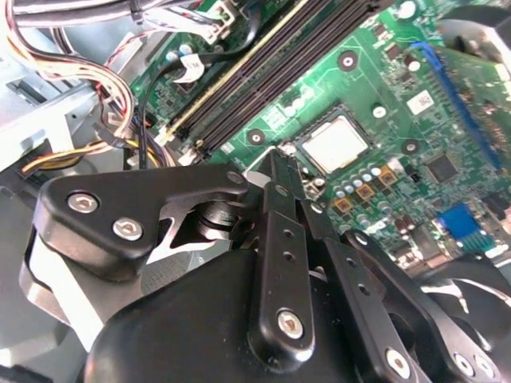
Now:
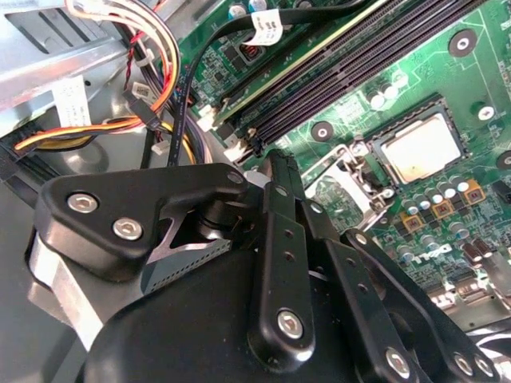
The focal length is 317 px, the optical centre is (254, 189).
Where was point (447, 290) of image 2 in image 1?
hidden
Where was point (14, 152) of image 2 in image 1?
[22, 173]
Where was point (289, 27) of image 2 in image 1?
[209, 65]
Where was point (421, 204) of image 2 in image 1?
[345, 189]
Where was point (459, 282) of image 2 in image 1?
[398, 253]
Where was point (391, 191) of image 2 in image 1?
[322, 180]
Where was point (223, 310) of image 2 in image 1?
on the gripper
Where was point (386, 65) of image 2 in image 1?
[289, 83]
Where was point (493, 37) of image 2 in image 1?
[370, 55]
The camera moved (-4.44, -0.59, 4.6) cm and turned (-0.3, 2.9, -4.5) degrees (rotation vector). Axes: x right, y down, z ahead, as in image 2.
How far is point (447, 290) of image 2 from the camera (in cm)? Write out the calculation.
Same point in image 1: hidden, so can't triangulate
Depth ~ 23.2 cm
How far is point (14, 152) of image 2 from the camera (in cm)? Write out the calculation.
Same point in image 1: (22, 173)
Lens distortion: small
Without the rotation = (22, 173) rotated by (0.3, -2.9, 4.5) degrees = (-2, 151)
Disparity in x = -2 - 14 = -16 px
Pixels from centre = -2 - 254 = -256 px
Depth = (focal length * move right - pixels from centre * move ahead) / disparity = (317 * (-4.44) - (-256) * 4.6) / (-16) = (-1407.48 - (-1177.6)) / (-16) = -229.88 / (-16) = 14.4 cm
